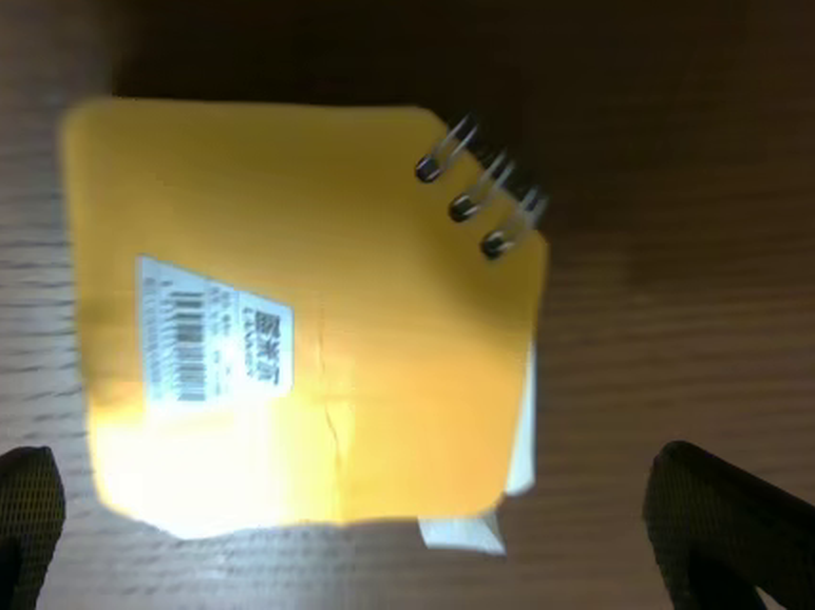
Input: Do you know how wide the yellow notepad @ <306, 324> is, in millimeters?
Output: That'd be about 79 mm.
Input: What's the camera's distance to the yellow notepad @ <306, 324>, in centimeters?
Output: Maybe 10.4 cm.
